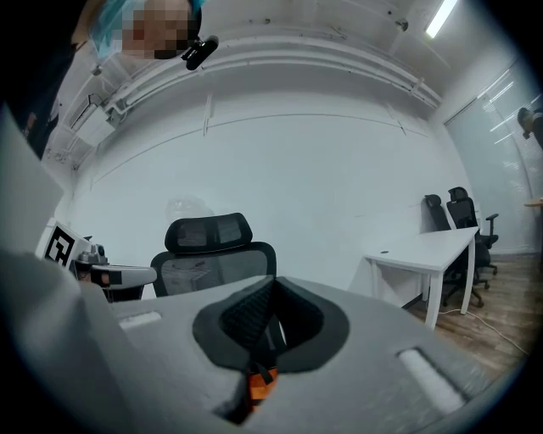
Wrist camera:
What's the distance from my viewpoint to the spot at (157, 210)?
0.947 meters
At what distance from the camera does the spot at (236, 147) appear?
1.057 meters
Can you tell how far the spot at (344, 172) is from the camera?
1.016 meters
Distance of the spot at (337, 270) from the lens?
0.869 meters
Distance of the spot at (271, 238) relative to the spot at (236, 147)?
0.856 meters
